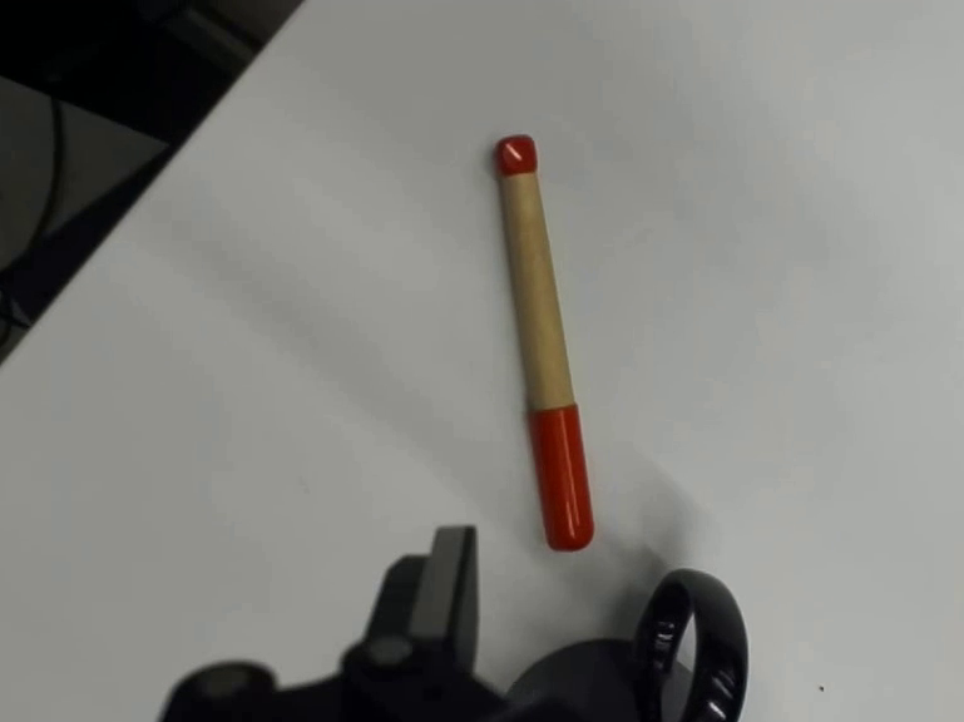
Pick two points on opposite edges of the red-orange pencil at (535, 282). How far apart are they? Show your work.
Physical size ≈ 14.0 cm
Endpoints: (515, 135), (572, 549)
Apparent size = √((572 - 515)² + (549 - 135)²) = 418 px
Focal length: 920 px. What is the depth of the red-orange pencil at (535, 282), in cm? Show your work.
Depth = focal length × physical size / apparent size = 920 × 14.0 / 418 = 30.8 cm
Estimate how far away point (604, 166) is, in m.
0.313
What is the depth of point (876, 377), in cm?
32.9
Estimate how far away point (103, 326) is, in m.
0.320
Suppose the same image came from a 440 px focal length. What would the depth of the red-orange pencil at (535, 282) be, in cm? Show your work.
Depth = focal length × physical size / apparent size = 440 × 14.0 / 418 = 14.7 cm
